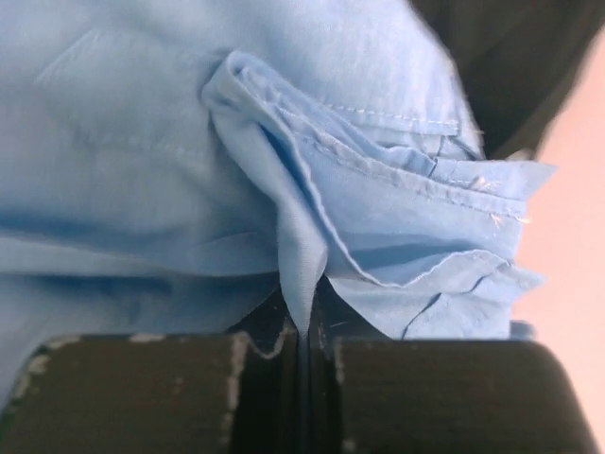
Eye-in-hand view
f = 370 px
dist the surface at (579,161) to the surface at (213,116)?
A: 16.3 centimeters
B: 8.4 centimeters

A

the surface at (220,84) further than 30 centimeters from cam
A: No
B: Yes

A

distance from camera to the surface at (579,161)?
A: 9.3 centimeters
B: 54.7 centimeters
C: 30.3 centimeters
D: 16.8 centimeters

D

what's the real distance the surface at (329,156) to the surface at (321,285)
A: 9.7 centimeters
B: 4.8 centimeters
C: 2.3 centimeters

B

